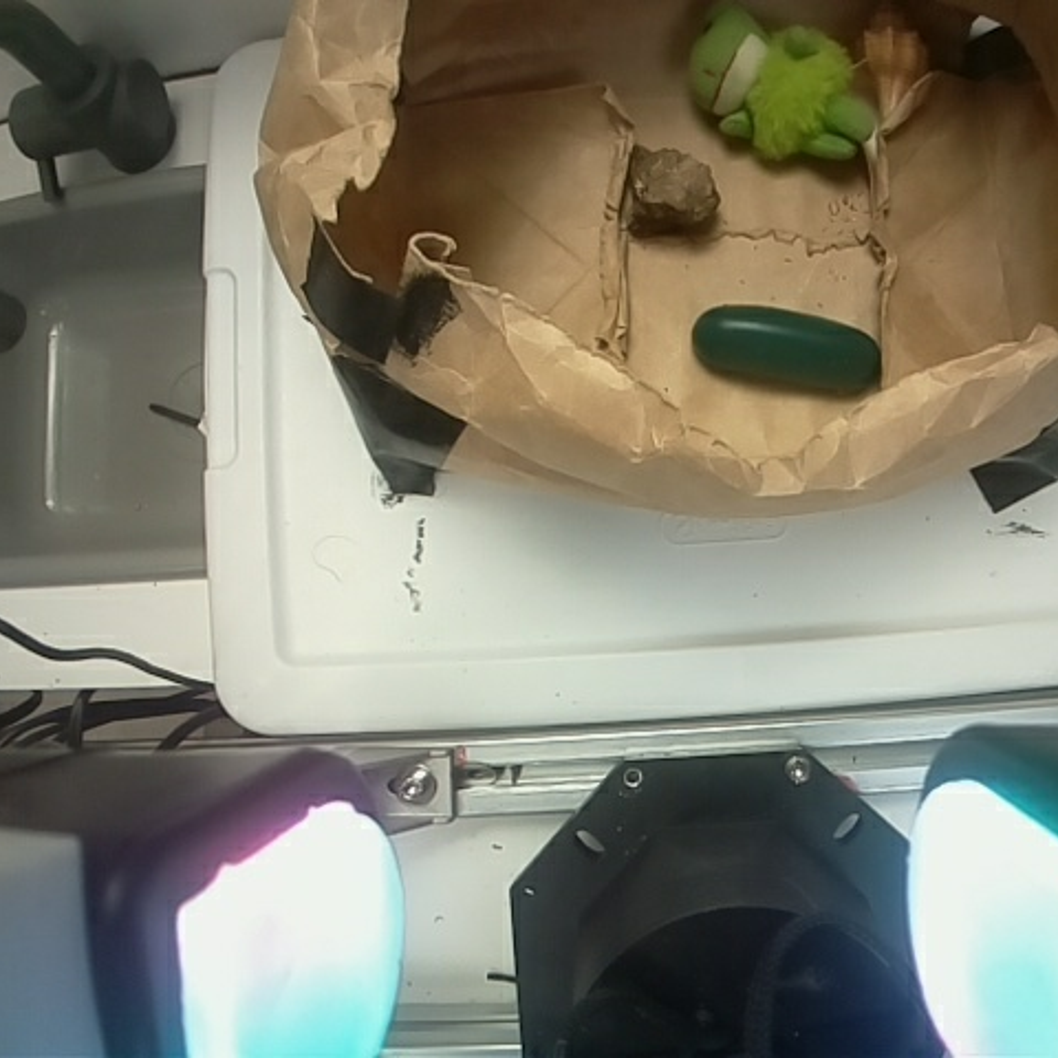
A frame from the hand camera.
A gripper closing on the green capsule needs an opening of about 3.0 cm.
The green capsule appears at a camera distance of 27.3 cm.
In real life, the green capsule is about 7.3 cm long.
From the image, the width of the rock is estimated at 3.5 cm.
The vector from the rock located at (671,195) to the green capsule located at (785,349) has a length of 7.7 cm.
